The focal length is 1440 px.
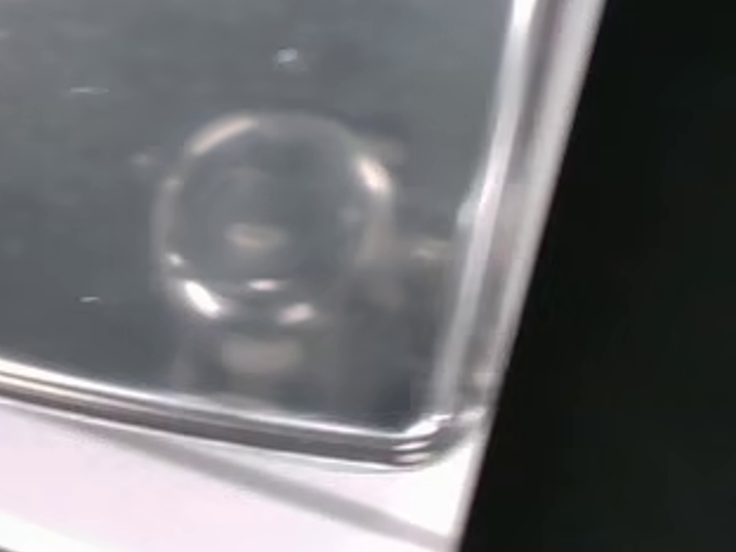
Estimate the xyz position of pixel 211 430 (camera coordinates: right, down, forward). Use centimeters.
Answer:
(-2.4, 2.4, 22.1)

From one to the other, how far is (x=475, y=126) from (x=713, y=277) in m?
0.06

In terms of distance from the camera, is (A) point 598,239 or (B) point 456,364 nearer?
(B) point 456,364

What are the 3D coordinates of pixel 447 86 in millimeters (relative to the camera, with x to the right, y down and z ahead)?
(13, -32, 246)

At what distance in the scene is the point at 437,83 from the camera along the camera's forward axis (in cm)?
24.6

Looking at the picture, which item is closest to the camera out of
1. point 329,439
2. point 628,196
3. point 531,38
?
point 329,439

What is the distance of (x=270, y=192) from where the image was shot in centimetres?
23.9

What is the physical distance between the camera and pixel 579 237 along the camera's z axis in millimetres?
278

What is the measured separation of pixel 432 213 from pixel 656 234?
60 mm

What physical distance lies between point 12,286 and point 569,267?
0.350 feet

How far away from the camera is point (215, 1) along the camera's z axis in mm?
250

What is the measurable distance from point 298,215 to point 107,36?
0.05 m

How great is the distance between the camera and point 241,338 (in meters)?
0.23

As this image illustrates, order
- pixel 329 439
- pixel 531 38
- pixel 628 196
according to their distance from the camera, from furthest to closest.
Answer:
pixel 628 196 → pixel 531 38 → pixel 329 439

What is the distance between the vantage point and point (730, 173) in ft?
0.91

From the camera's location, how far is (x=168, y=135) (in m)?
0.24

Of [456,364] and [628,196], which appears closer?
[456,364]

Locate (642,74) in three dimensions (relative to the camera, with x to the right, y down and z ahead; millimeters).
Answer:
(52, -39, 278)

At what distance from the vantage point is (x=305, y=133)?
0.796ft

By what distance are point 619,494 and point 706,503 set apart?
0.62 inches

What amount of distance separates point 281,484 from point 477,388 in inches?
1.49

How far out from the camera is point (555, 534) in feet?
0.88

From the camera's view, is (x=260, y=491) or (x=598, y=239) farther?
(x=598, y=239)
